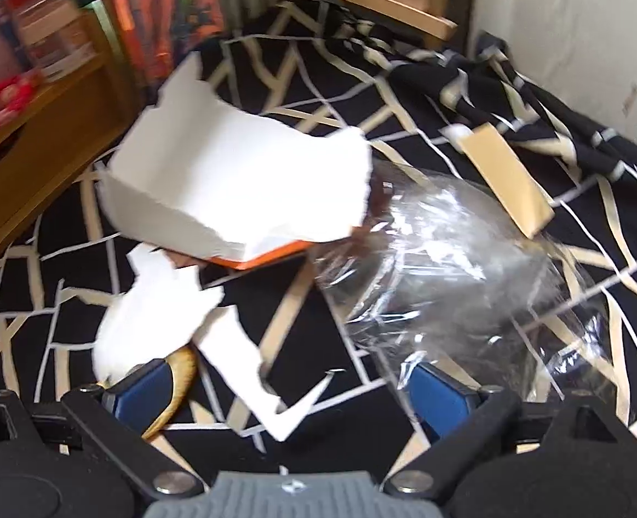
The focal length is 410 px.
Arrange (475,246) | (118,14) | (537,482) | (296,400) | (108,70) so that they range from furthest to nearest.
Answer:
(108,70), (118,14), (296,400), (475,246), (537,482)

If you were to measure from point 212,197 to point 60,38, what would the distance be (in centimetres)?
17.5

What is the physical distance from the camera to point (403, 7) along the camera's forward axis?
0.963ft

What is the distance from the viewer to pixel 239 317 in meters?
0.217

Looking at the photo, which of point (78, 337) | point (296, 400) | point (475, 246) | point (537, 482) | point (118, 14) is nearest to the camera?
point (537, 482)

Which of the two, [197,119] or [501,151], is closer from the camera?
[501,151]

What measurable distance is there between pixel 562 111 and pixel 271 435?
0.981 ft

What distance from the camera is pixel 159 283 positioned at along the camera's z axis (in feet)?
0.691

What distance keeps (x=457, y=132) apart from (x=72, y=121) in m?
0.302

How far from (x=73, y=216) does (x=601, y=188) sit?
392 millimetres

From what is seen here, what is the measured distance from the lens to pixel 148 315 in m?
0.200

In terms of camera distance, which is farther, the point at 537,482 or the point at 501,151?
the point at 501,151

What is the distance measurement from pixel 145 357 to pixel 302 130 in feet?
0.668

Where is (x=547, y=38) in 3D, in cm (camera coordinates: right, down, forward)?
(18.0, -17.1, 24.6)

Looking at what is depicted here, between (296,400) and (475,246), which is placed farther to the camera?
(296,400)

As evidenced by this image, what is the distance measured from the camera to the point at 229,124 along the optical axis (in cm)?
27.6

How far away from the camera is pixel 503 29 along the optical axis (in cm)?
26.9

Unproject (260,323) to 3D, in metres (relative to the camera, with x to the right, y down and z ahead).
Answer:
(-0.031, 0.034, 0.214)

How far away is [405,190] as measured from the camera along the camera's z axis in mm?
187

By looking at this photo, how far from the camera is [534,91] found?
0.268 m

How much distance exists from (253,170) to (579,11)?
269mm

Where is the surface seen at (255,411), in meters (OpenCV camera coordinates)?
(-0.030, 0.073, 0.185)

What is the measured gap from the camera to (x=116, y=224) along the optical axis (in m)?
0.223
